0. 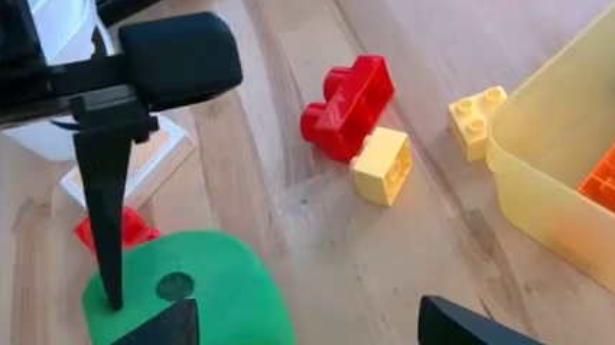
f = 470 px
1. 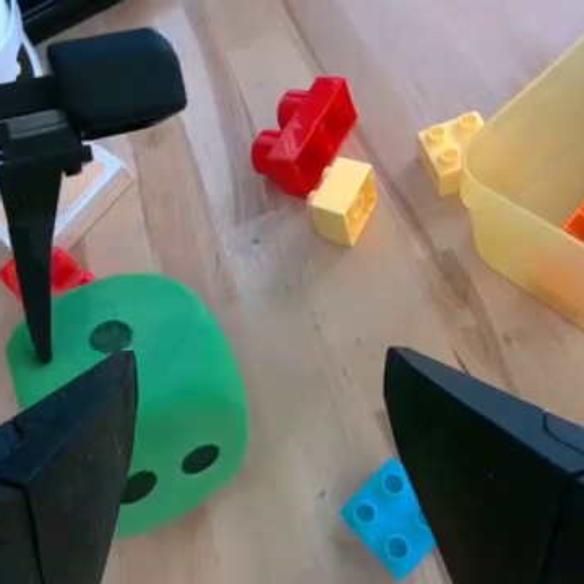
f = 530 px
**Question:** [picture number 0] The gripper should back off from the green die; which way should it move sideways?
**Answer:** right

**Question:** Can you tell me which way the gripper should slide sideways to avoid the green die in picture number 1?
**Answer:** right

